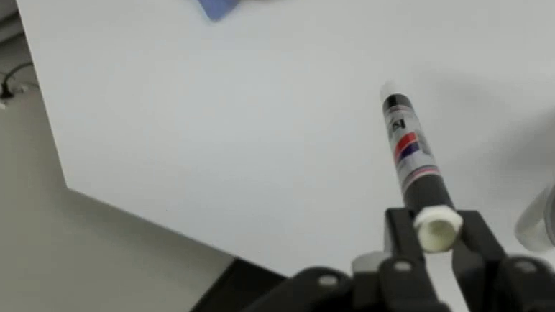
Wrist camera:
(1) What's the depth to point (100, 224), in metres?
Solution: 1.068 metres.
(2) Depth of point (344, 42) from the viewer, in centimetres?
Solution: 45.0 centimetres.
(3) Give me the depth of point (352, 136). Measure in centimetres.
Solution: 49.3 centimetres.
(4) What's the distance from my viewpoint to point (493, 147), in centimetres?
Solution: 42.8 centimetres.
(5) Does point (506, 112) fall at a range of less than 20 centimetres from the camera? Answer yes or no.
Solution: No.
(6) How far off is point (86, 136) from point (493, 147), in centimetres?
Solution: 48.9 centimetres.
